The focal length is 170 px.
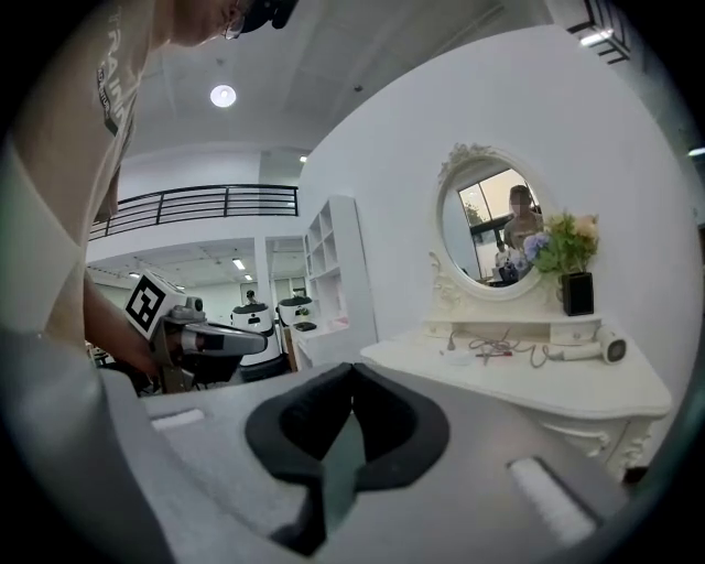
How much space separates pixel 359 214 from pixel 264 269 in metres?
2.361

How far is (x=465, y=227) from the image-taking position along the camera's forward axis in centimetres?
70.1

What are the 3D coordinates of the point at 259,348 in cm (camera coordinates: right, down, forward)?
(-12.2, 9.0, 19.1)

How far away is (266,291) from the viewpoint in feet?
9.661

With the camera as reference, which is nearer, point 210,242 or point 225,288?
point 210,242

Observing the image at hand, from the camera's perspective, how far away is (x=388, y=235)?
3.868 ft

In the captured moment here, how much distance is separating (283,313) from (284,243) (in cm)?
200.1

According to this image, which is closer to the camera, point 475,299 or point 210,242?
point 475,299

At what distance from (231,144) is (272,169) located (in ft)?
4.424

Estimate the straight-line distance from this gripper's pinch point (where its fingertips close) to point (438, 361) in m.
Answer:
0.542

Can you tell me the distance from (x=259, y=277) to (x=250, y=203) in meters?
1.681

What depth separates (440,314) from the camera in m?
0.823

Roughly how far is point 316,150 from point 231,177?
2532mm

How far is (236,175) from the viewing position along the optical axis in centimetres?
320.7

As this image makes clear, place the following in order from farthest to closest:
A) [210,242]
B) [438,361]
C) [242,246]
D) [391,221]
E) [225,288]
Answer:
1. [225,288]
2. [242,246]
3. [210,242]
4. [391,221]
5. [438,361]

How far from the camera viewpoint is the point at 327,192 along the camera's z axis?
2049 millimetres

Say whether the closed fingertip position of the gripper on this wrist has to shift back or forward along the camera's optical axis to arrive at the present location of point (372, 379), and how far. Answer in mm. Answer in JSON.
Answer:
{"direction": "back", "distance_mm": 21}

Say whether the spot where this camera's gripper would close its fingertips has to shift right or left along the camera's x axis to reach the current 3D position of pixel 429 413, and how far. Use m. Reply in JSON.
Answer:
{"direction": "right", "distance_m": 0.035}

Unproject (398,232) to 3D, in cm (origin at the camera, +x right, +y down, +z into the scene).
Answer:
(30.6, -31.8, 108.6)

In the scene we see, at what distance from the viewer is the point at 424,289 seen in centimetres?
94.3

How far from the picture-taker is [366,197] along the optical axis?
4.448ft

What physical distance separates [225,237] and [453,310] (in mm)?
3727

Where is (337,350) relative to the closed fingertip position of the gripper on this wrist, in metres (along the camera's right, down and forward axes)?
(-0.119, 0.525, 1.183)

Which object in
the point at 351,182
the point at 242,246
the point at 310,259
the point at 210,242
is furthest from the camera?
the point at 242,246

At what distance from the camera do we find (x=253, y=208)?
3111 mm

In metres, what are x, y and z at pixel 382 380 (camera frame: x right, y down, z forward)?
(0.016, 0.056, 0.083)

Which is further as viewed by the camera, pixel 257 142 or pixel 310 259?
pixel 257 142
